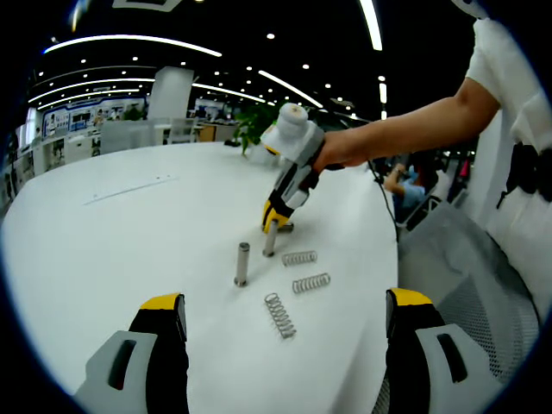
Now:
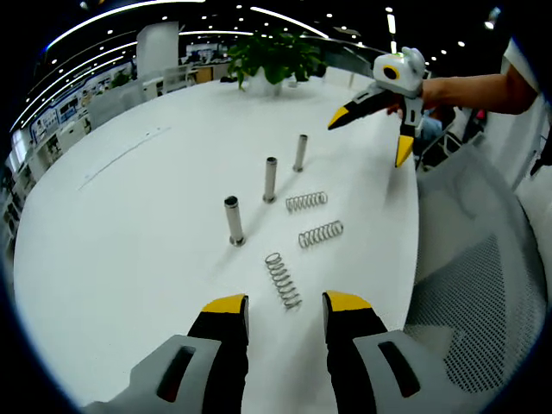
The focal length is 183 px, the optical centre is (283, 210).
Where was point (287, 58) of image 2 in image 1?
hidden
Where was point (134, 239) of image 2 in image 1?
[143, 265]
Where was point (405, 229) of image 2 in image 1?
[385, 281]
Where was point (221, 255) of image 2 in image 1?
[225, 292]
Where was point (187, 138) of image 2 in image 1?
[195, 192]
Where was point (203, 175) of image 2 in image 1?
[210, 227]
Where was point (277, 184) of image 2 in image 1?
[276, 242]
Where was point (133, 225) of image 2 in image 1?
[142, 254]
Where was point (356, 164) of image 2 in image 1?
[342, 230]
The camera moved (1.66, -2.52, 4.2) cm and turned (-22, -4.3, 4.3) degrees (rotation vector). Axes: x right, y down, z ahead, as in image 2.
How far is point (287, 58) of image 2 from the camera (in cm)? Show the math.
Same point in image 1: hidden, so can't triangulate
Depth ≈ 48.1 cm
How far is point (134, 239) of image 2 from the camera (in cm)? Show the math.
Same point in image 1: (143, 265)
Lens distortion: too large to triangulate
Depth ≈ 16.8 cm
